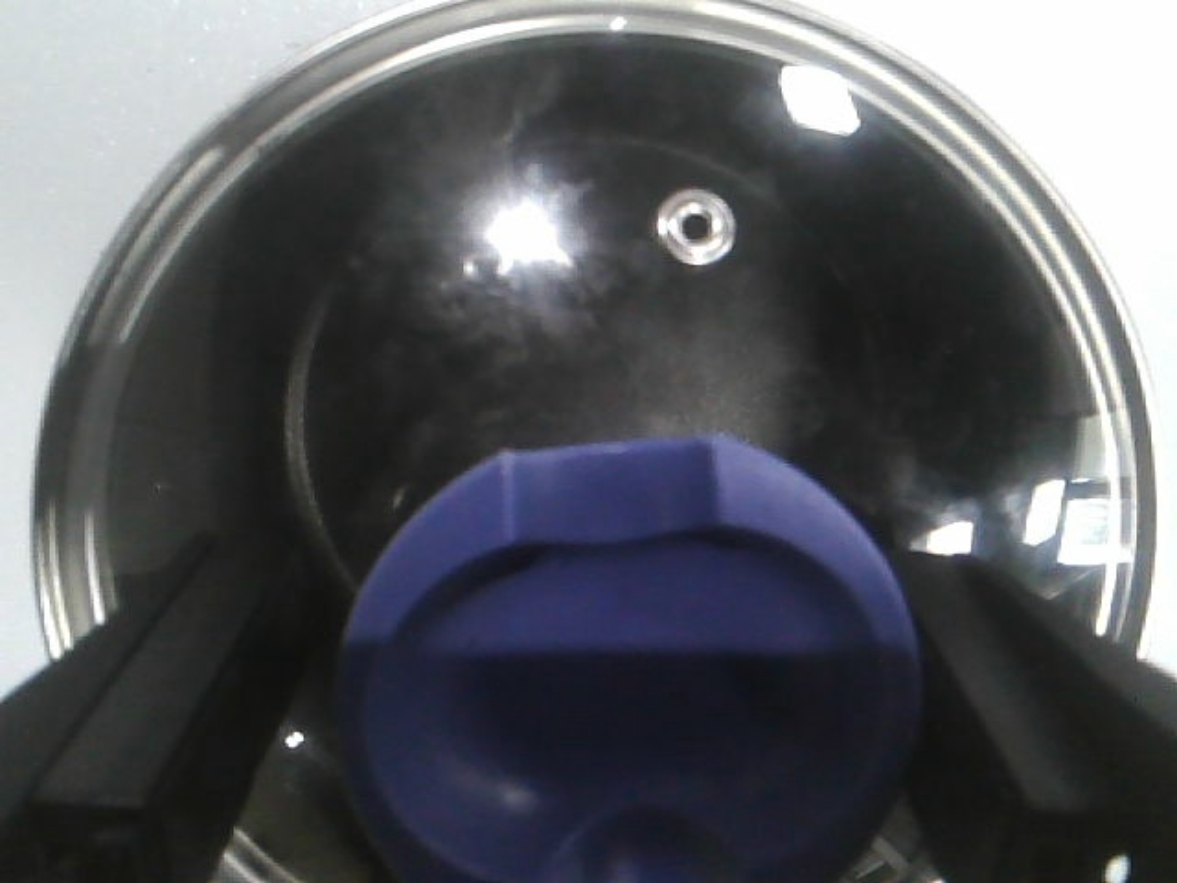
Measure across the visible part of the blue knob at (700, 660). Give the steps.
True size ≈ 5.3 cm
Edges: (341, 660), (918, 660)
Apparent size = 918 - 341 = 577 px
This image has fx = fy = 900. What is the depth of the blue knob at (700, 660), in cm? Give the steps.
Depth = focal length × true size / apparent size = 900 × 5.3 / 577 = 8.3 cm
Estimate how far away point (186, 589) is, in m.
0.095
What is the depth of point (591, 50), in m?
0.136
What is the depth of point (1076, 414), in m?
0.145
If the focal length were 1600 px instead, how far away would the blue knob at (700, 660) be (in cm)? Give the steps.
Depth = focal length × true size / apparent size = 1600 × 5.3 / 577 = 14.7 cm
